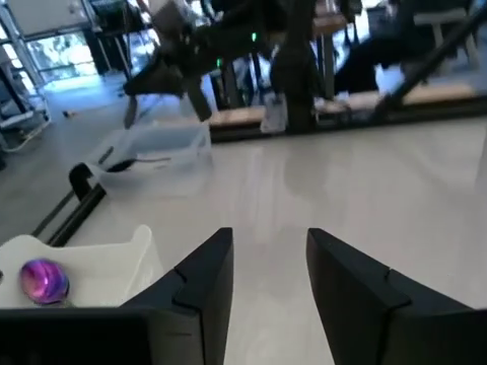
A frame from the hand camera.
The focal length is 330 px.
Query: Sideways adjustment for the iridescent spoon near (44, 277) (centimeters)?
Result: left: 23.8 cm
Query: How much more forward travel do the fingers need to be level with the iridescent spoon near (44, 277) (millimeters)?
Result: approximately 222 mm
